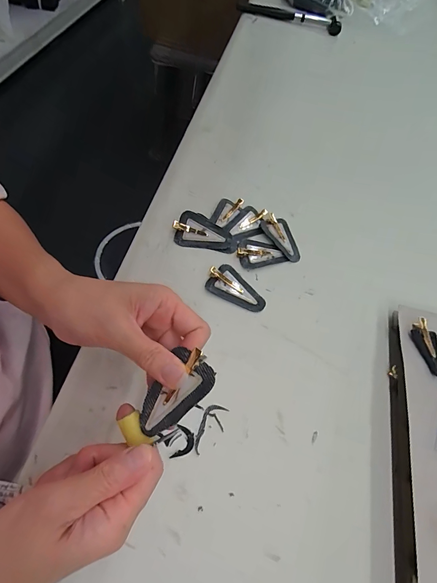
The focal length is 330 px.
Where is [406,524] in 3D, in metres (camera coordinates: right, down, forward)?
(0.151, 0.187, 0.265)

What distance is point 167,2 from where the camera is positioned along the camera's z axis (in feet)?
3.490

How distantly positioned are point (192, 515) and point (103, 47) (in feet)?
6.989

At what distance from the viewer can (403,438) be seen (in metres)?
0.297

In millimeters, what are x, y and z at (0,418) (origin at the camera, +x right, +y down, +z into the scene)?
(-221, 128, 333)

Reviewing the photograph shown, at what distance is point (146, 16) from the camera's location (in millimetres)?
1142

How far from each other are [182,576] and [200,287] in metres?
0.247

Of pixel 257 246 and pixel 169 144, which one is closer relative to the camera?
pixel 257 246

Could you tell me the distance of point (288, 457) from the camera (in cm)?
29.1

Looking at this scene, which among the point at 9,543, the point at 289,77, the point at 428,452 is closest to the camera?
the point at 9,543

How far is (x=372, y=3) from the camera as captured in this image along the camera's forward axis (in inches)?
33.64

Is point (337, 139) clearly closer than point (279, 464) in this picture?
No

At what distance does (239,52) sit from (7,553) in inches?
40.57

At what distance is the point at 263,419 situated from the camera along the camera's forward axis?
303mm

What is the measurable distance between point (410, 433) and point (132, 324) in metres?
0.261

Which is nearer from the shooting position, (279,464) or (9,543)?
(9,543)

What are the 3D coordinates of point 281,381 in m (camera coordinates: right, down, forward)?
(0.062, 0.087, 0.321)

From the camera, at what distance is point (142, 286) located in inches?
9.90

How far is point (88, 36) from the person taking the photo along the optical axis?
1706 millimetres

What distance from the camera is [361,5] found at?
83.9 centimetres

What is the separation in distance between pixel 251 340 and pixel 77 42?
2046 millimetres

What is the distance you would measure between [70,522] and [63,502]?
1.2cm

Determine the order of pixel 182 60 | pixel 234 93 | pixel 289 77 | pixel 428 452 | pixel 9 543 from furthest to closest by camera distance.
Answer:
pixel 182 60 → pixel 234 93 → pixel 289 77 → pixel 428 452 → pixel 9 543
